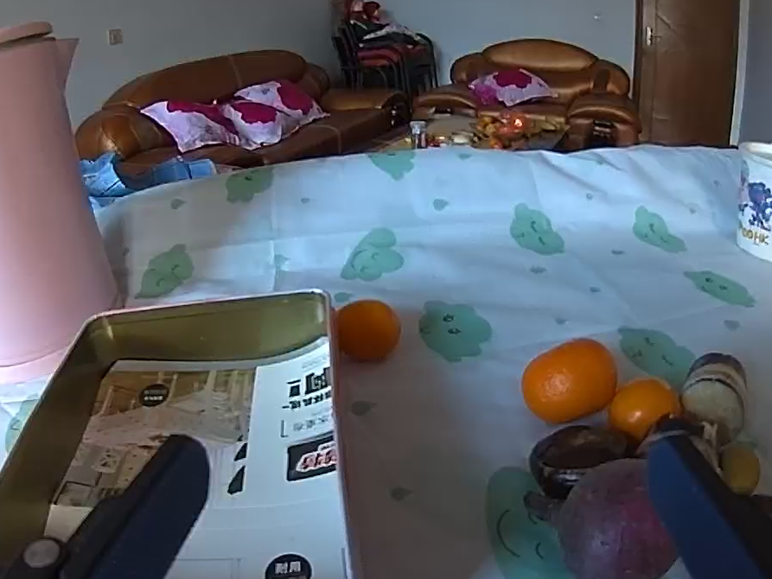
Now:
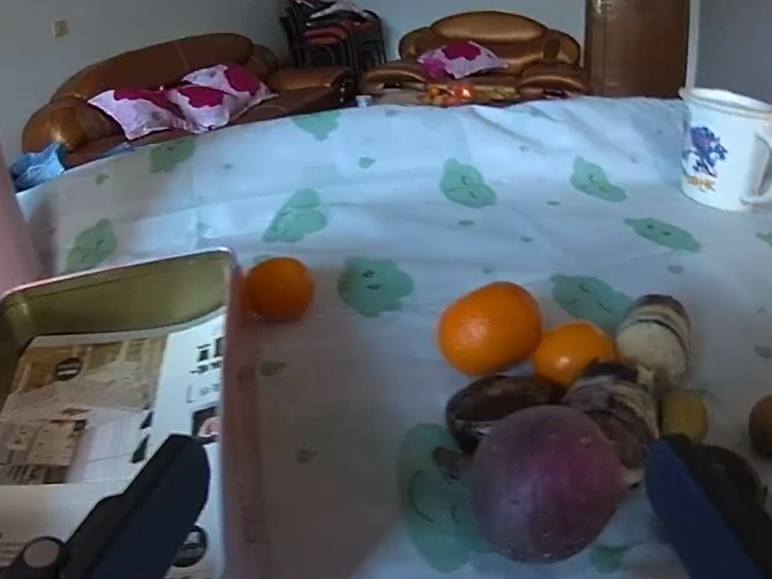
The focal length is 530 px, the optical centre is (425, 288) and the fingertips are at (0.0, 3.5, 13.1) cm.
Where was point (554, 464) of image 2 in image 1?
[639, 512]
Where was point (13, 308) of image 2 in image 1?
[98, 331]
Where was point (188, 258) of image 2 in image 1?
[281, 297]
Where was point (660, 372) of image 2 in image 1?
[720, 426]
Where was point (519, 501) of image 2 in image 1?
[608, 543]
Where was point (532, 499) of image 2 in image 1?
[619, 542]
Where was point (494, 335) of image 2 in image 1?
[576, 389]
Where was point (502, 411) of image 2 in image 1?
[589, 462]
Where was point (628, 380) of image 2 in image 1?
[695, 436]
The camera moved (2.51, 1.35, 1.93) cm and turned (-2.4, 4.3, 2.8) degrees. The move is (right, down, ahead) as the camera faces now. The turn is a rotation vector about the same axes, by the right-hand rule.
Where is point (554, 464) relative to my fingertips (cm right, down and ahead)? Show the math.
Same point in image 1: (639, 512)
Lens distortion: too large to triangulate
Depth ≈ 13.6 cm
Right of the camera ≈ 3.5 cm
Down from the camera ≈ 4.8 cm
From the fingertips = (right, down, depth) - fingertips = (3.5, 4.8, 13.6) - (0.0, 3.5, 13.1) = (3.5, 1.3, 0.5) cm
Would closing now pinch that exact spot? maybe
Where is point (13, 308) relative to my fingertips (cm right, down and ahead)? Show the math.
Same point in image 1: (98, 331)
Lens distortion: too large to triangulate
Depth ≈ 23.4 cm
Right of the camera ≈ -23.5 cm
Down from the camera ≈ 1.1 cm
From the fingertips = (right, down, depth) - fingertips = (-23.5, 1.1, 23.4) - (0.0, 3.5, 13.1) = (-23.5, -2.4, 10.3) cm
Would closing now pinch that exact spot? no
